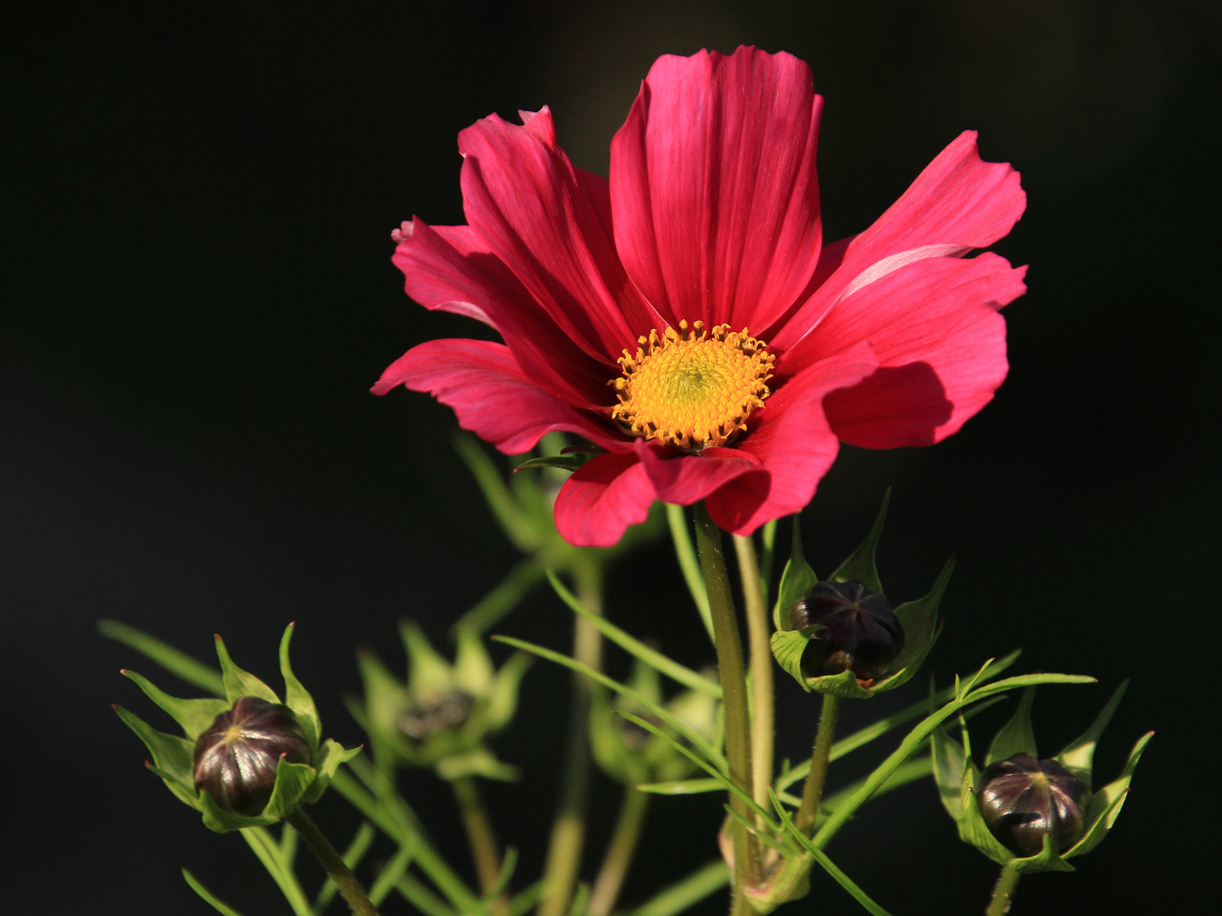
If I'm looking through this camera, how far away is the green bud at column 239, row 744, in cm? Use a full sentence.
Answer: The green bud at column 239, row 744 lies at roughly 16.3 centimeters from the camera.
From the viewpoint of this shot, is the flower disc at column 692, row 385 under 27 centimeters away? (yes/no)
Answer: Yes
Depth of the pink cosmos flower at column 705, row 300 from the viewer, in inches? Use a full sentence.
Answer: In this image, the depth of the pink cosmos flower at column 705, row 300 is roughly 7.4 inches.
